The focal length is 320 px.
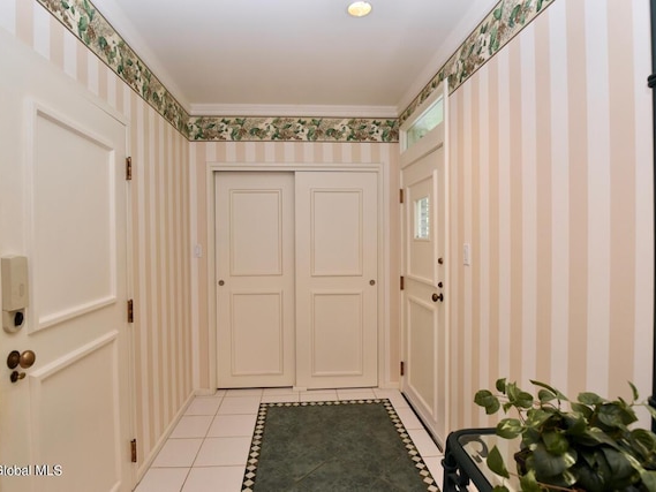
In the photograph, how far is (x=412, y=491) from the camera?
65.1 inches

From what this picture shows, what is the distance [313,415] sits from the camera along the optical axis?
236 cm

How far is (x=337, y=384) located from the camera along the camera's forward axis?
2.78 m

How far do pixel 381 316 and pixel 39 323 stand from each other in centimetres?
229

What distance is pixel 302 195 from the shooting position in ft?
8.88

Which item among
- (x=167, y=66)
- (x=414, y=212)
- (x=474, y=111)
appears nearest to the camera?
(x=474, y=111)

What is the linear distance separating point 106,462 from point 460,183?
2.19 metres

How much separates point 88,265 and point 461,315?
182 cm

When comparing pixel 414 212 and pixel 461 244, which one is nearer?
pixel 461 244

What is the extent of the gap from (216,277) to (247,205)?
670mm

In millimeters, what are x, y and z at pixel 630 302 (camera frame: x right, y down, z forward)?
(826, 155, 911)

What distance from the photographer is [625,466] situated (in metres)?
0.53

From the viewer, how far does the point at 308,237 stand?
8.98 feet

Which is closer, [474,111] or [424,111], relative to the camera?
[474,111]

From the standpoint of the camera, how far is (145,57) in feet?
5.94

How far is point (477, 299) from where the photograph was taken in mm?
1639

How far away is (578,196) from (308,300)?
6.70 ft

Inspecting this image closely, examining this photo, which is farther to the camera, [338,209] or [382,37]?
[338,209]

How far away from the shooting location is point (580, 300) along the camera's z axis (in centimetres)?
106

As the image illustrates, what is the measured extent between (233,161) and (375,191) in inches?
48.2

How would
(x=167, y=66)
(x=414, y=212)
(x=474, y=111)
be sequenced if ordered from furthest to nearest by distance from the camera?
(x=414, y=212), (x=167, y=66), (x=474, y=111)

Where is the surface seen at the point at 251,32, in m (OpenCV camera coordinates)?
(-0.41, -1.13, 1.69)

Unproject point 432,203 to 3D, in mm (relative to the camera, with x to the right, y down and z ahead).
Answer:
(681, -278, 2120)
